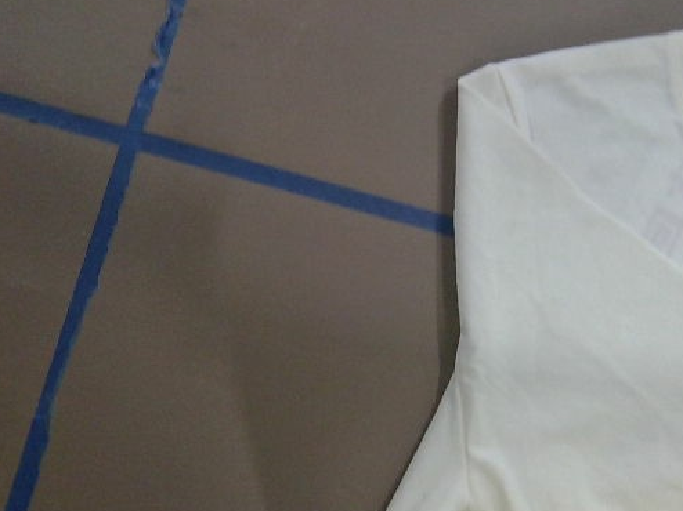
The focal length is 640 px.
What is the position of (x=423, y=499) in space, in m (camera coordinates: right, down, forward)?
(0.039, 0.116, 0.300)

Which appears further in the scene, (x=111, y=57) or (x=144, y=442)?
(x=111, y=57)

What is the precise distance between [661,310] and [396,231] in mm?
143

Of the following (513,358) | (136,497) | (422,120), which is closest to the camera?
(136,497)

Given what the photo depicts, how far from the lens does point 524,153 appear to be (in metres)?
0.33

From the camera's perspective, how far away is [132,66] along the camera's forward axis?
12.92 inches

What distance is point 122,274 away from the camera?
1.015 feet

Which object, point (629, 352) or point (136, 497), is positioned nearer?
point (136, 497)

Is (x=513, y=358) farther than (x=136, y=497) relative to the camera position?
Yes

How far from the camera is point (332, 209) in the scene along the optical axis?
0.33 metres

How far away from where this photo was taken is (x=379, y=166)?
0.33 metres

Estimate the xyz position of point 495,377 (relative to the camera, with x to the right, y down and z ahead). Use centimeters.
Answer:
(7.6, 6.0, 31.3)

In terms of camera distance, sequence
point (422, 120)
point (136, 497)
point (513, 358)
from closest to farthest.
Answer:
1. point (136, 497)
2. point (513, 358)
3. point (422, 120)

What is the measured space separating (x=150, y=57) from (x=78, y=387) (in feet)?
0.55

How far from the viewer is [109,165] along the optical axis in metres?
0.32

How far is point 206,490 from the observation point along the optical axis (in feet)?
0.97

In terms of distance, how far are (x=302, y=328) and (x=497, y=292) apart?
0.10m

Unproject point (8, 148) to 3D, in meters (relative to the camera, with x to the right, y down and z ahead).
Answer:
(-0.160, -0.052, 0.315)

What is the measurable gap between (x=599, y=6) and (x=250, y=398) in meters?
0.28

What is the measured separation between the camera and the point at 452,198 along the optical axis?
1.088 ft

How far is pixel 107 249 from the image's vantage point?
31.0 centimetres

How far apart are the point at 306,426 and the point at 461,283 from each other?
103 mm

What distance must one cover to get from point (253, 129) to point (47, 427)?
0.17 meters
